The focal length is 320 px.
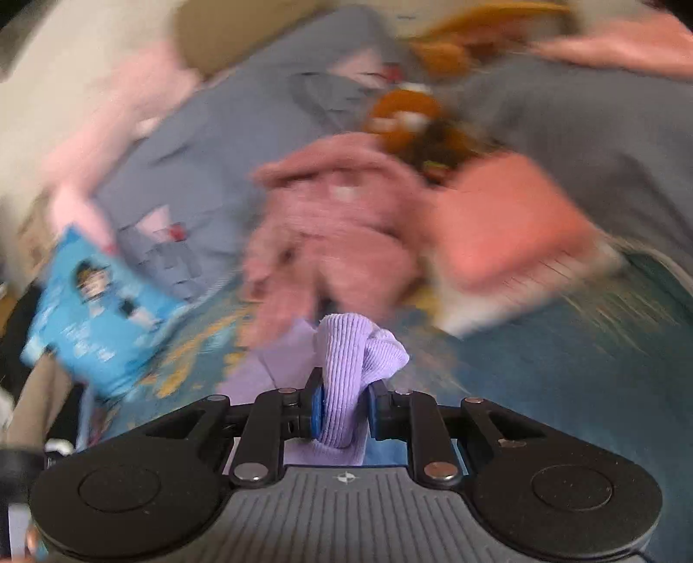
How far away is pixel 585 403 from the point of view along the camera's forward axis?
170 mm

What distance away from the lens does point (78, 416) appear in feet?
1.61

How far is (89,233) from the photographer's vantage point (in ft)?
2.05

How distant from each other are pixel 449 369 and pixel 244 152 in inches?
23.45

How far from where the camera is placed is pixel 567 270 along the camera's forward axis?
0.729 ft

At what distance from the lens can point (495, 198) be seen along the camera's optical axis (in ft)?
0.86

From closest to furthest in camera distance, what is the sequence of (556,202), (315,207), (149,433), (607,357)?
(149,433)
(607,357)
(556,202)
(315,207)

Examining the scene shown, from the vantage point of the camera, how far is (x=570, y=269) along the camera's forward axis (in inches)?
8.71

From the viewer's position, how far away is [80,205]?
61.4cm

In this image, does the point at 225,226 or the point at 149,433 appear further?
the point at 225,226

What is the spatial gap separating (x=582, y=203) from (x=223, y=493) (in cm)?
39.7

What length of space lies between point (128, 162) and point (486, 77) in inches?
31.71

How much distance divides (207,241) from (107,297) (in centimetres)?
28.7

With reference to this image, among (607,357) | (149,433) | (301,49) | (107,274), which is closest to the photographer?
(149,433)

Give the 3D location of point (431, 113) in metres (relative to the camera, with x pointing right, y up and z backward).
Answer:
(0.136, 0.301, -0.435)

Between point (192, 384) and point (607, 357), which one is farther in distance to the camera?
point (192, 384)

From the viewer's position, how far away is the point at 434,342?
0.28 meters

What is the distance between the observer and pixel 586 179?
261 mm

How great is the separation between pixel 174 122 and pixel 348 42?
42.8cm

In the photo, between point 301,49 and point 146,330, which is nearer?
point 301,49

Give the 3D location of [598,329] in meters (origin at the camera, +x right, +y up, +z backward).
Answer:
(0.203, -0.020, -0.199)

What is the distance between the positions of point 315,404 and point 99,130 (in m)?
0.91

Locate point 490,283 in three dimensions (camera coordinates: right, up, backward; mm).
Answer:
(119, 16, -247)
